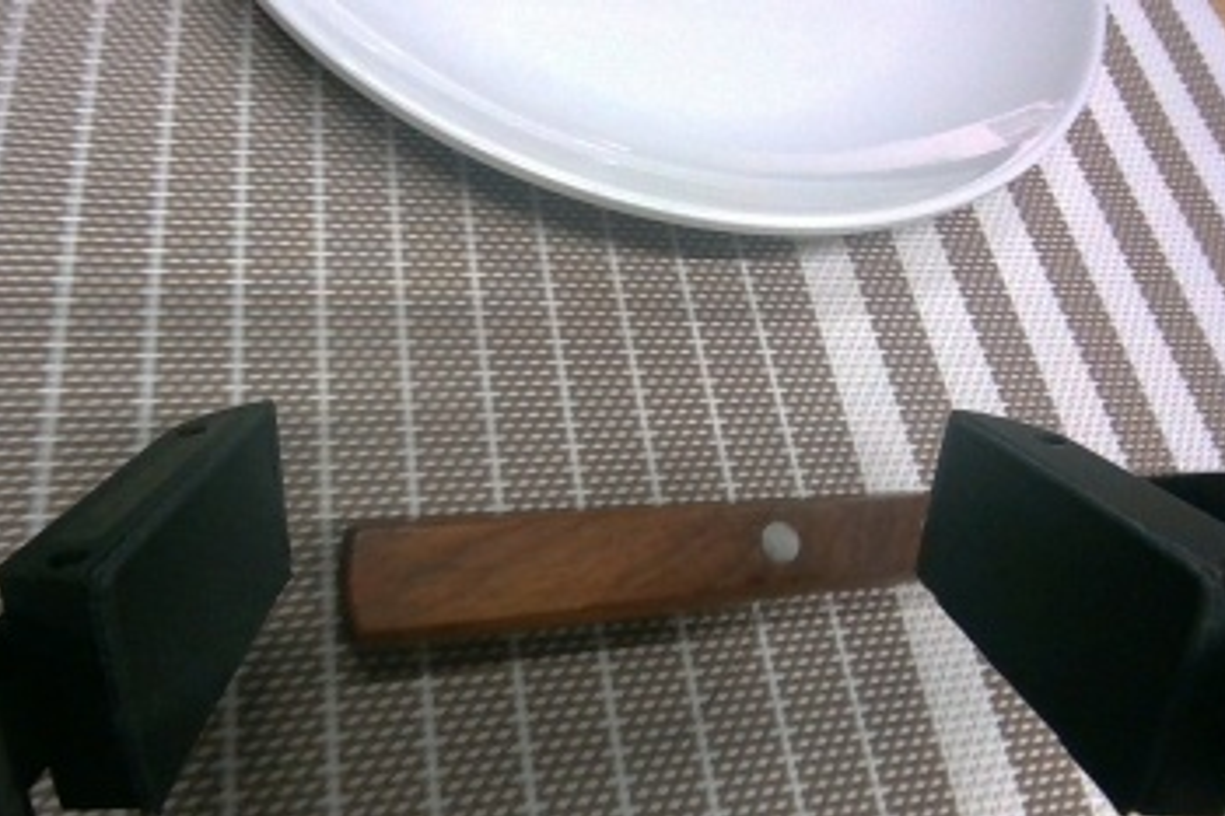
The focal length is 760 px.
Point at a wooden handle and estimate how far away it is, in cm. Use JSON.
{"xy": [449, 579], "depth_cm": 10.0}
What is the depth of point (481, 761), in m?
0.103
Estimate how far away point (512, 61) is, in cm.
14.9
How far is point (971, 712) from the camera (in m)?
0.118
